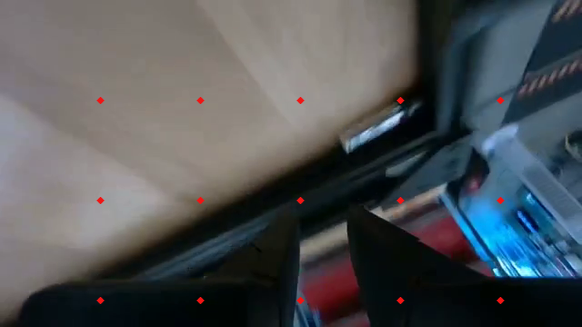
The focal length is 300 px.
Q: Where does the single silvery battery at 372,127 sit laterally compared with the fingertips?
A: 29 mm right
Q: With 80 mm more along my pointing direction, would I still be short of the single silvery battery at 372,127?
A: No
